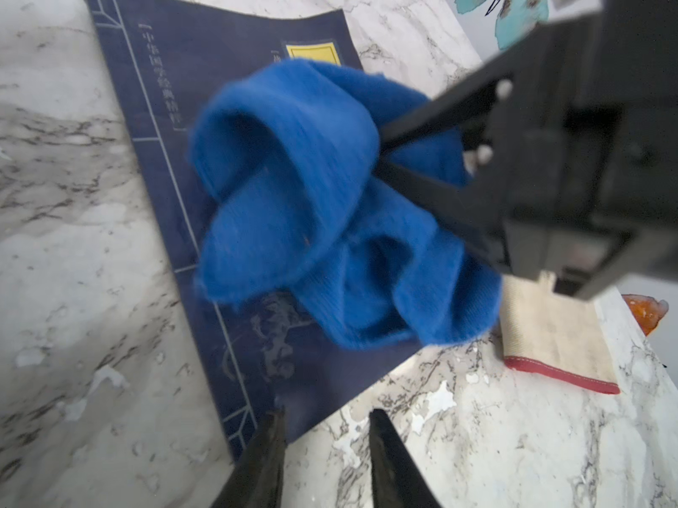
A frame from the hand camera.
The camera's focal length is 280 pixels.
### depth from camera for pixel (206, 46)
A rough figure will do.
13 cm

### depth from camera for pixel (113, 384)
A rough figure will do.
8 cm

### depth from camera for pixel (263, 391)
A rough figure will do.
10 cm

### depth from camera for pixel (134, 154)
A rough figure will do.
10 cm

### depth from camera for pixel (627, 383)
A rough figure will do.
28 cm

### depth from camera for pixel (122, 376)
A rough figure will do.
8 cm

